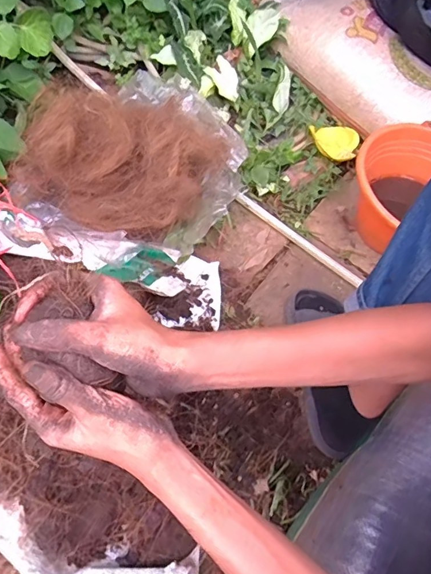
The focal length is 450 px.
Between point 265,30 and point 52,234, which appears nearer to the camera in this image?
point 52,234

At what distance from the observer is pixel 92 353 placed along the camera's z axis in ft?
1.06

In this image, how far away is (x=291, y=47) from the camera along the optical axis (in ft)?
2.92

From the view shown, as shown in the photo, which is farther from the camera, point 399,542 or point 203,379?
point 399,542

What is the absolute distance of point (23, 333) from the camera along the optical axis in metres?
0.32

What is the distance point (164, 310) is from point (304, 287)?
25.3 centimetres

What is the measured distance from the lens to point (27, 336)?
32.1 cm

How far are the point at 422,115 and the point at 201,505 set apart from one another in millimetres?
786

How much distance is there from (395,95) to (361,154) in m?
0.17

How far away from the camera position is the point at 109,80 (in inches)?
36.90

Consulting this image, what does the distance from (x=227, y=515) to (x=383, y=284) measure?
29.9 cm

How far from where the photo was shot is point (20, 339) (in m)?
0.32

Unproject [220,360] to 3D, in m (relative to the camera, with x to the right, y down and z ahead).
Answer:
(0.004, 0.055, 0.347)

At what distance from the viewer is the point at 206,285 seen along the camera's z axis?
31.03 inches

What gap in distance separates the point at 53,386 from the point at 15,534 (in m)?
0.35

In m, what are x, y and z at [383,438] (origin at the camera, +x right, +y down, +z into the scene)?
(0.213, 0.191, 0.579)

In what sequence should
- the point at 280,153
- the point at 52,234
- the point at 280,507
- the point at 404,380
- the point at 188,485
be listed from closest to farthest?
the point at 188,485 → the point at 404,380 → the point at 280,507 → the point at 52,234 → the point at 280,153

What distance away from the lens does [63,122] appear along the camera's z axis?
0.69 metres

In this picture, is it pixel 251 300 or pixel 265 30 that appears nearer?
pixel 251 300

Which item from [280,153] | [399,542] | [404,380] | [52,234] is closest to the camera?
[404,380]

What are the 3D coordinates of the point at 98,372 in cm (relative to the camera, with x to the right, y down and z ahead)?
(-8.6, 6.2, 33.5)

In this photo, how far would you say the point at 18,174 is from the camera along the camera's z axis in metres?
0.72

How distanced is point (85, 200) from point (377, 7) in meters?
0.69
